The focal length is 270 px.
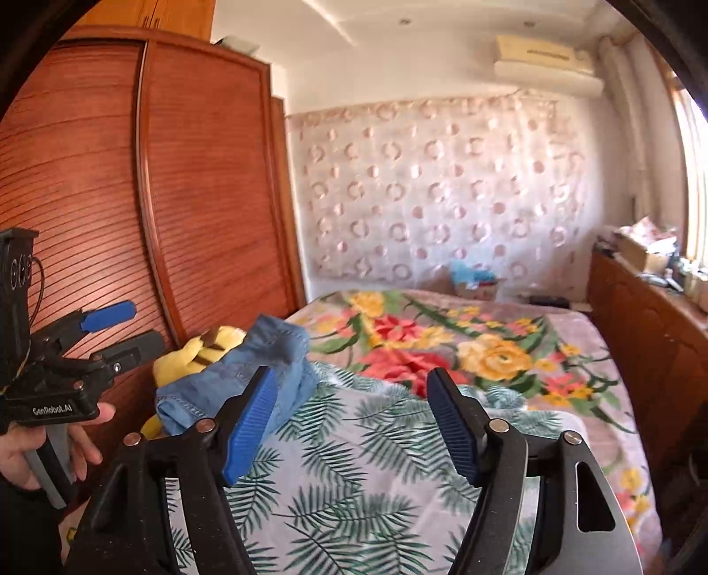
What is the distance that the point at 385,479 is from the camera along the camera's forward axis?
0.352 meters

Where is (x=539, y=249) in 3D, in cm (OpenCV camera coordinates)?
(132.5, -39.0, 156.5)

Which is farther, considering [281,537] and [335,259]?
[335,259]

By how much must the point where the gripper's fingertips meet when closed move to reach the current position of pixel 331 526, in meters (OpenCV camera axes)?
(-0.025, 0.260, 0.152)

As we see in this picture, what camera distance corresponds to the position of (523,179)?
141.5 centimetres

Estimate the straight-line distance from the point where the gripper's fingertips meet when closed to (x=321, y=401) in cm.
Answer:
43.3

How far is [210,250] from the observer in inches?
38.07

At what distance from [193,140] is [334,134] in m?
1.213

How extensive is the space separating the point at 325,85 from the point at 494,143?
1269 mm

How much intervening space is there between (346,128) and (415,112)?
0.504 meters

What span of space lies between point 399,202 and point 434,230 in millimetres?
312

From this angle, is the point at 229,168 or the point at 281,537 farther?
the point at 229,168

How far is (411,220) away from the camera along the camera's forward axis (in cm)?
183.2

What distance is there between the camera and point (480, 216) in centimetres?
165.2

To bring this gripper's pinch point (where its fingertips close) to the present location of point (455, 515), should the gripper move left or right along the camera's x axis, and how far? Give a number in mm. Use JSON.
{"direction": "right", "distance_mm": 145}

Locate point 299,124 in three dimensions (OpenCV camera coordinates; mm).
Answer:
(-384, -1377, 1744)

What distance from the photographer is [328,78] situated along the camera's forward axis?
1.521m

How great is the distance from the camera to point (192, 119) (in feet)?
2.444

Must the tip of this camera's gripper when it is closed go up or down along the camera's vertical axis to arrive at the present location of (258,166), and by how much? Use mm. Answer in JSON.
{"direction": "up", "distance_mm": 696}

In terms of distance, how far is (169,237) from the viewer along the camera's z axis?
2.575 ft

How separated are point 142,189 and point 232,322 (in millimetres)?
666

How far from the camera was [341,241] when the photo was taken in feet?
6.815

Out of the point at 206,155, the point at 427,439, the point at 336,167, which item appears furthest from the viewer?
the point at 336,167

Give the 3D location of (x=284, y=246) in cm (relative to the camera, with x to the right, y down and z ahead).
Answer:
(-34.4, -31.0, 139.8)

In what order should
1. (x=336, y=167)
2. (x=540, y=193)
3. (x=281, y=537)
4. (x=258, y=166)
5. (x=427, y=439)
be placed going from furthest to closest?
(x=336, y=167), (x=540, y=193), (x=258, y=166), (x=427, y=439), (x=281, y=537)

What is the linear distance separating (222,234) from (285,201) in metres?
0.477

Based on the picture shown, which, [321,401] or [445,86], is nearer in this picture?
[321,401]
